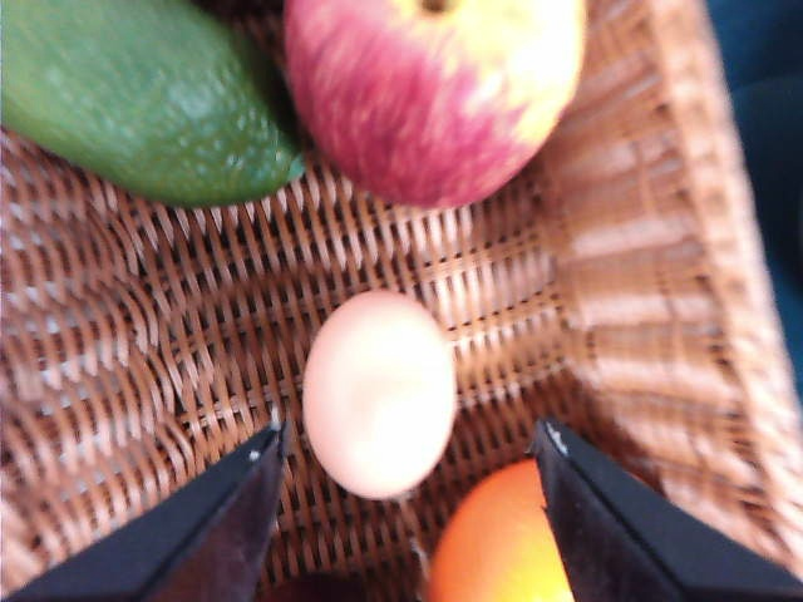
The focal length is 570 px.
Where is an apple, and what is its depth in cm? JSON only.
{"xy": [432, 88], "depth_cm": 11.5}
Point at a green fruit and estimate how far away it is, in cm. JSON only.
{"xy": [138, 102], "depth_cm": 12.9}
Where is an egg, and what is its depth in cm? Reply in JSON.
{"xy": [379, 390], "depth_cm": 14.8}
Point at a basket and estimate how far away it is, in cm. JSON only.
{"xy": [629, 290], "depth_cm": 16.6}
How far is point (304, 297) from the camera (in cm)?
18.7
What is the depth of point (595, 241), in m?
0.17
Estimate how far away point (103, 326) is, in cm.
16.4
